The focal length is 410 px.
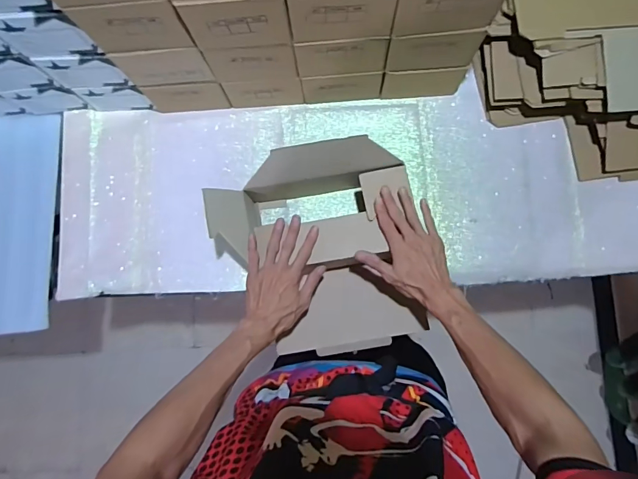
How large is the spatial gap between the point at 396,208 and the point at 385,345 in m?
0.241

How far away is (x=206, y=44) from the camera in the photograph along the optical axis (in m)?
0.582

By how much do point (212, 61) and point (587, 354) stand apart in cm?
152.4

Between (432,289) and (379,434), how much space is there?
0.248m

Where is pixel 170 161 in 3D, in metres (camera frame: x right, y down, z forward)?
(-0.291, -0.153, 0.792)

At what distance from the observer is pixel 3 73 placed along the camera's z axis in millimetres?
661

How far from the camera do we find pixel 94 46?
1.959 ft

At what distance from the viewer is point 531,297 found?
58.13 inches

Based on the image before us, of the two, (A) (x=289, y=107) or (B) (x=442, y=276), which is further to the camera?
(A) (x=289, y=107)

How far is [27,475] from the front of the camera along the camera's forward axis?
4.892 feet

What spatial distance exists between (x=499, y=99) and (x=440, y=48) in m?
0.163

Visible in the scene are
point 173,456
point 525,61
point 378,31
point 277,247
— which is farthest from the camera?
point 525,61

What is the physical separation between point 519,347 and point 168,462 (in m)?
1.397

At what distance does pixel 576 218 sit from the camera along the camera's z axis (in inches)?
28.96

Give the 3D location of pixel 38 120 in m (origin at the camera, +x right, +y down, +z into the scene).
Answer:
(-0.559, -0.236, 0.809)

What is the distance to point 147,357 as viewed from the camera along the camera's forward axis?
1566 mm

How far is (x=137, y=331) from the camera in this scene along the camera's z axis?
1541 millimetres

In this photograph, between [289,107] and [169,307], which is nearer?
[289,107]

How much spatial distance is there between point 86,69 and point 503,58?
0.711 metres

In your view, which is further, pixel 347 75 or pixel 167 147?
pixel 167 147

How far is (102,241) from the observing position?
773 mm

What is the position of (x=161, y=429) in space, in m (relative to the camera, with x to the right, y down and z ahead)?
(-0.166, 0.200, 0.427)

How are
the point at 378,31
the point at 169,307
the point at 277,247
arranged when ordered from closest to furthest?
the point at 378,31 < the point at 277,247 < the point at 169,307
